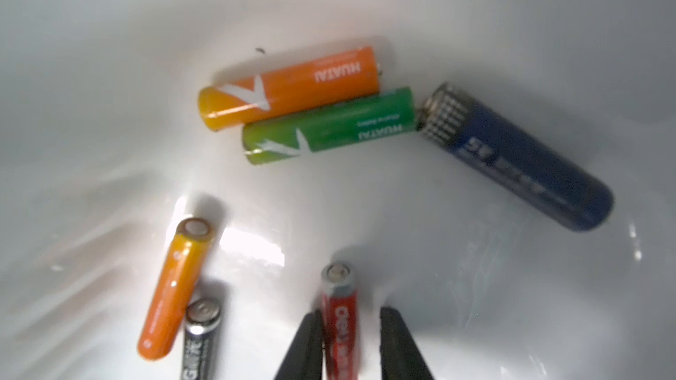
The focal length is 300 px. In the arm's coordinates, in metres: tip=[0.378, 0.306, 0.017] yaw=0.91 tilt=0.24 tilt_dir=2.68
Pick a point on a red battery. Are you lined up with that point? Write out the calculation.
Red battery: pixel (341, 291)
Spot straight below the gripper: (343, 319)
Gap right in the picture ≈ 0.000 m
Gap up in the picture ≈ 0.015 m
Picture right, in the arm's axes = (cos(yaw), sin(yaw)) = (cos(0.91), sin(0.91)) = (0.614, 0.790)
Picture up, in the arm's axes = (-sin(yaw), cos(yaw)) = (-0.790, 0.614)
Move = gap right × picture right + gap up × picture up = 0.000 × (0.614, 0.790) + 0.015 × (-0.790, 0.614) = (-0.012, 0.009) m
Target = tip + move = (0.378, 0.306) + (-0.012, 0.009) = (0.366, 0.315) m
Distance to move = √((-0.012)² + 0.009²) = 0.015 m
Lined up (within 0.02 m)? 0.015 < 0.02, so yes
